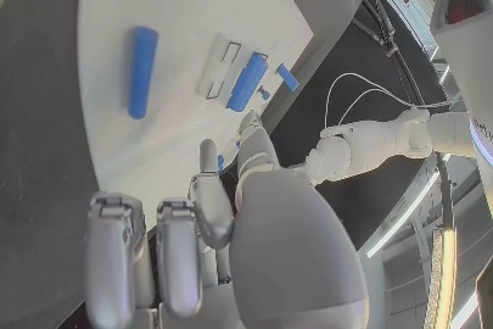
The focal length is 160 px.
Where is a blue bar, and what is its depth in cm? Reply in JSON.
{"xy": [145, 39], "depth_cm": 6.9}
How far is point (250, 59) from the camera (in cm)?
16.1
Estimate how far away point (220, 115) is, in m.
0.237
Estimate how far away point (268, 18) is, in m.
0.147
